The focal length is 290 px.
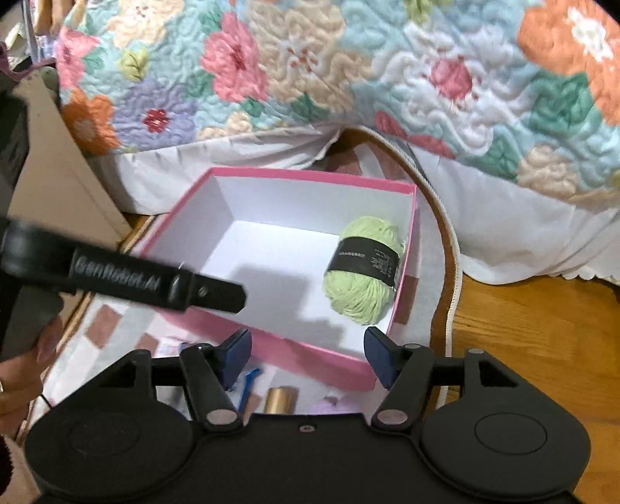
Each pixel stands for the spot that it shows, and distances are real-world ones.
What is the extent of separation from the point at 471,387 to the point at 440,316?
275 mm

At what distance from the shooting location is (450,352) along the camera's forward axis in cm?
28.4

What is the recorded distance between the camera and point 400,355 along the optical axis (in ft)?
0.32

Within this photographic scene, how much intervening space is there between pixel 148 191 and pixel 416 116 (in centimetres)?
47.3

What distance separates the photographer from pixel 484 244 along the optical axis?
28.9 centimetres

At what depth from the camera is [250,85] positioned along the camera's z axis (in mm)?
347

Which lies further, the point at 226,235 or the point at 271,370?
the point at 226,235

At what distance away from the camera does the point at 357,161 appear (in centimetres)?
43.1

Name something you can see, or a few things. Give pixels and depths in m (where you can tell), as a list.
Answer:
- white sheet (515, 233): 0.246 m
- wooden floor (534, 330): 0.277 m
- beige panel (58, 163)

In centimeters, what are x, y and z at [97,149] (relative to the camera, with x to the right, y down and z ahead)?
(-40.7, -23.2, 41.7)

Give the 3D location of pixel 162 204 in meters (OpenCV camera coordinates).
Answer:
(-0.275, -0.123, 0.494)

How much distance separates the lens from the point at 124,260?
9.3 centimetres

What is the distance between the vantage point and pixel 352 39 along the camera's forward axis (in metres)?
0.20

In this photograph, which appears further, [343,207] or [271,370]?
[343,207]

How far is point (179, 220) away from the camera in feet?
1.13

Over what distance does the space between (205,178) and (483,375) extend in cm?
39.0

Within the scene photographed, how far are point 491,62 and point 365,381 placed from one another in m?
0.28

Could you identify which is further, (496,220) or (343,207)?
(343,207)
